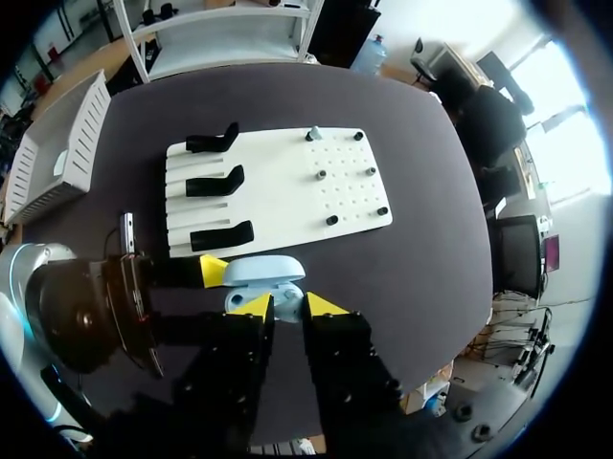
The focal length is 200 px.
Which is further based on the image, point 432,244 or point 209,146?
point 432,244

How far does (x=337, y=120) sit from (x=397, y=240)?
0.211 meters

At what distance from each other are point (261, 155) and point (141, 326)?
0.755 ft

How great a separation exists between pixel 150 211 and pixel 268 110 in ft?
0.731

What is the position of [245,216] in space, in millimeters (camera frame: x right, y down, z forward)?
(-56, -7, 230)

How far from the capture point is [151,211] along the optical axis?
21.3cm

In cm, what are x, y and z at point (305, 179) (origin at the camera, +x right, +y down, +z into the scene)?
(1.3, -5.5, 25.4)

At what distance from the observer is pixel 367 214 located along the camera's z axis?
0.263m

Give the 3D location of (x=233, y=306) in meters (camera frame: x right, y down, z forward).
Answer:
(-0.038, 0.052, 0.114)

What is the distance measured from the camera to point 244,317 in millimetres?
72

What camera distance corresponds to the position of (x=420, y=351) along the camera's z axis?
25.2cm

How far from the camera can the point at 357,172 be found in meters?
0.273

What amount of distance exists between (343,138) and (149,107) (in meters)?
0.330

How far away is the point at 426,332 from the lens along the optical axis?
0.261m

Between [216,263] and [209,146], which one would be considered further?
[209,146]

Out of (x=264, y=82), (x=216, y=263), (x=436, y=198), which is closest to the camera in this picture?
(x=216, y=263)

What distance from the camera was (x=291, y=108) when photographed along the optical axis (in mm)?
282

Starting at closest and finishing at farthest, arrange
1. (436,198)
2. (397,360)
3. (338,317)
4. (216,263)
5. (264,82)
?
(338,317), (216,263), (397,360), (264,82), (436,198)

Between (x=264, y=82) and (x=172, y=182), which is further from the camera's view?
(x=264, y=82)

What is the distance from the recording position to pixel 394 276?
0.264 m

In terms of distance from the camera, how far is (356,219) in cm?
25.8

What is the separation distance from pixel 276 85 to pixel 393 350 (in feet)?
1.560

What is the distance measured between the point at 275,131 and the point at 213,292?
0.223 m
